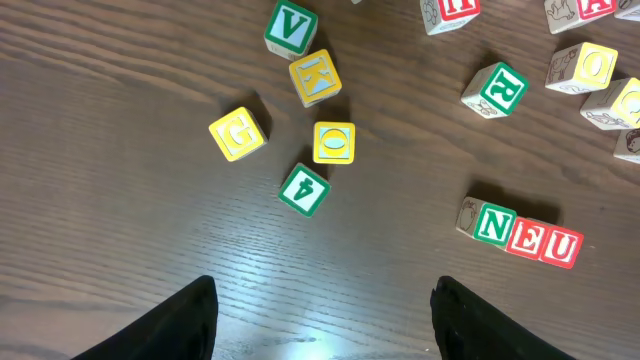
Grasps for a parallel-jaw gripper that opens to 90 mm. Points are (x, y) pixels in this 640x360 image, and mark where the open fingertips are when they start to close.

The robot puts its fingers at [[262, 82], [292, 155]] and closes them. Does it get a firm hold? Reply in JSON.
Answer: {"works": false, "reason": "slips"}

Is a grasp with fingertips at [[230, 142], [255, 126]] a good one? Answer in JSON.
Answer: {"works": false, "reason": "too_narrow"}

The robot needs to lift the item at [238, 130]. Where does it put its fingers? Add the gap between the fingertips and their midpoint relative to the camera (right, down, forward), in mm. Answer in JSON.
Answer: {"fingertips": [[214, 152], [271, 117]], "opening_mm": 52, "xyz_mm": [-62, -36, 255]}

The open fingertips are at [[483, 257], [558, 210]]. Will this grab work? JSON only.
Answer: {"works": true}

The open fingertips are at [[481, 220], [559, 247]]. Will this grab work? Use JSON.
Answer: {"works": false, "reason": "finger_hits_object"}

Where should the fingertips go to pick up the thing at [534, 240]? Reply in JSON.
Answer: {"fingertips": [[498, 258], [520, 202]]}

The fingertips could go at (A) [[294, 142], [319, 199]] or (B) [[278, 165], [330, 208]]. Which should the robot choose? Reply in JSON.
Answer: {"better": "B", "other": "finger_hits_object"}

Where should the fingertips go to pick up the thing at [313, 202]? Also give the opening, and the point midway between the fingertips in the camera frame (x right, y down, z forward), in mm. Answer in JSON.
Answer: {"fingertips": [[276, 168], [330, 205]], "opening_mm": 53, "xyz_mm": [-14, 6, 262]}

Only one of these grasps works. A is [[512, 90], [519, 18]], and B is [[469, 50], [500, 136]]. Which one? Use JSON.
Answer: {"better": "B", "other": "finger_hits_object"}

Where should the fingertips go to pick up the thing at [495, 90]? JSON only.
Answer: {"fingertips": [[469, 141], [502, 43]]}

